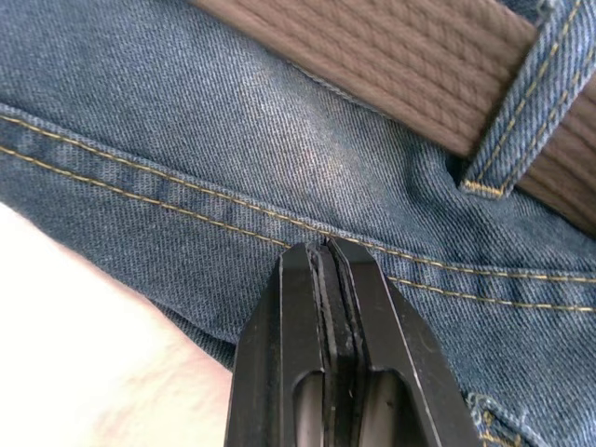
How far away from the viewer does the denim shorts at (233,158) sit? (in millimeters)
96 mm
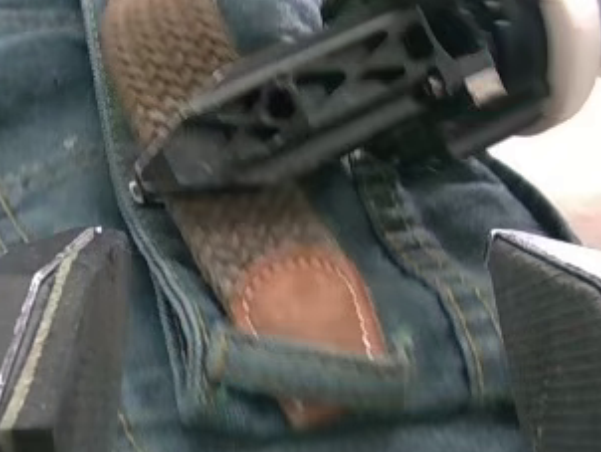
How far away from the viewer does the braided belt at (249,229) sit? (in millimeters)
189 mm
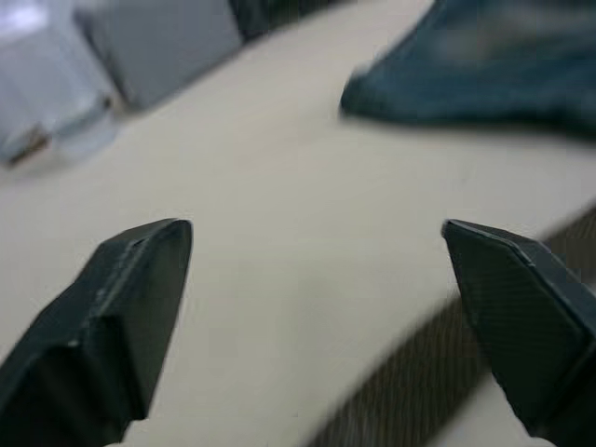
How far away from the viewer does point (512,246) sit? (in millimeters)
71 mm
